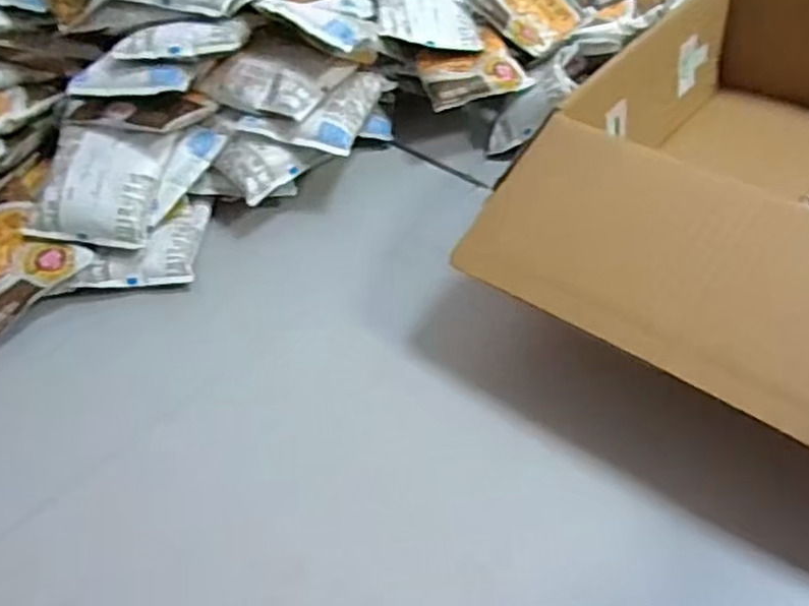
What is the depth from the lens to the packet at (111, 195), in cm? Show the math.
Edges: (114, 129), (83, 244)
Real size parallel to the image plane ≈ 9.5 cm
Size in the image = √((114 − 83)² + (244 − 129)²) = 119 px
Focal length ≈ 690 px
Depth = focal length × real size / size in the image = 690 × 9.5 / 119 = 55.1 cm
